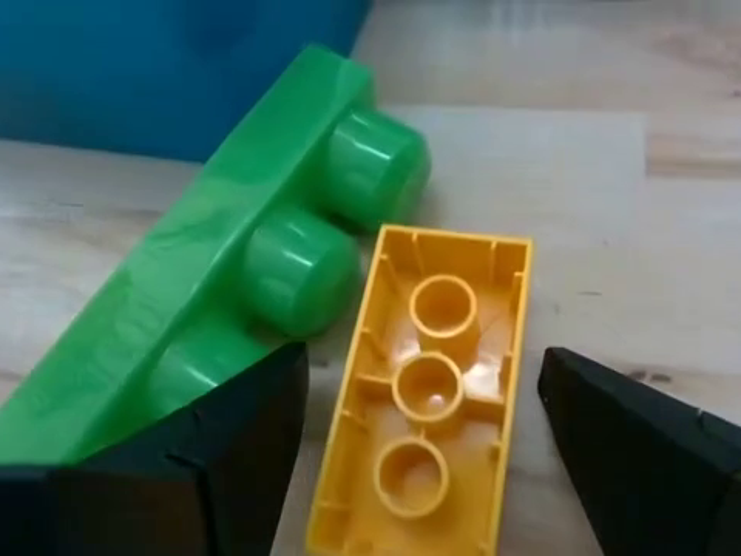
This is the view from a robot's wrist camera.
(1) Excluding the object nearer the right edge of the view, which one remains, the orange-yellow brick at 419,388 or the green brick at 218,278?
Solution: the green brick
(2) In a mirror-image copy of this picture, where would the orange-yellow brick at 419,388 be relative to the green brick at 218,278: left or right?
Solution: left
(3) Which of the green brick at 218,278 or the orange-yellow brick at 419,388 sits with a smaller gap to the image's upper border?
Solution: the green brick
